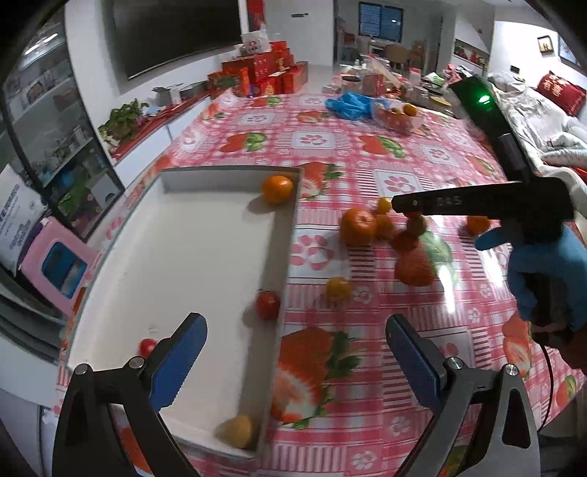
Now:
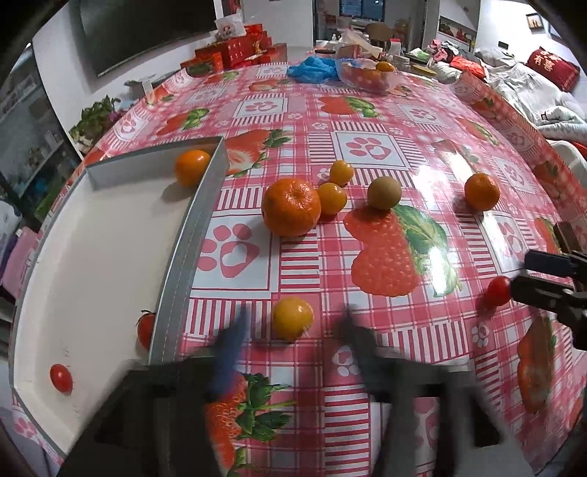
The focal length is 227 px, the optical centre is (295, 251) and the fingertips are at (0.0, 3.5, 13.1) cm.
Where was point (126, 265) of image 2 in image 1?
[223, 259]
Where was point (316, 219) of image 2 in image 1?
[372, 237]
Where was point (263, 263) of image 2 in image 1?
[338, 262]
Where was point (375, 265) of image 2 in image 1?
[409, 267]
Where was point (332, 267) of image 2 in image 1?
[383, 266]
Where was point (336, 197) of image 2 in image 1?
[385, 223]
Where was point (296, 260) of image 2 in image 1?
[359, 261]
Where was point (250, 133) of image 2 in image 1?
[310, 164]
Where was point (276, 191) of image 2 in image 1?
[350, 217]
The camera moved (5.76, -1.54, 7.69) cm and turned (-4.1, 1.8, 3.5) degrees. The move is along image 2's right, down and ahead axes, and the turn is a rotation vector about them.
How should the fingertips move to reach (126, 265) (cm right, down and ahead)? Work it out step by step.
In image 1: (223, 259)
Lens distortion: too large to triangulate
Depth ~ 14.8 cm
Right of the camera ~ -13.9 cm
Down from the camera ~ 1.2 cm
From the fingertips = (right, down, depth) - fingertips = (-13.9, 1.2, 14.8) - (0.0, 3.5, 13.1) = (-13.9, -2.3, 1.7) cm
Between the fingers? no
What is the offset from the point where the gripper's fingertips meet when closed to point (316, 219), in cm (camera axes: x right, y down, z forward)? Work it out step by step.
In image 1: (372, 237)
Lens distortion: too large to triangulate
Depth ~ 14.5 cm
Right of the camera = (x - centre x) * depth / focal length = (316 - 295) * 14.5 / 227 = 1.3 cm
Down from the camera = (y - centre y) * depth / focal length = (219 - 251) * 14.5 / 227 = -2.0 cm
From the fingertips = (right, down, depth) - fingertips = (1.3, -2.0, 14.5) - (0.0, 3.5, 13.1) = (1.3, -5.5, 1.4) cm
Between the fingers? no
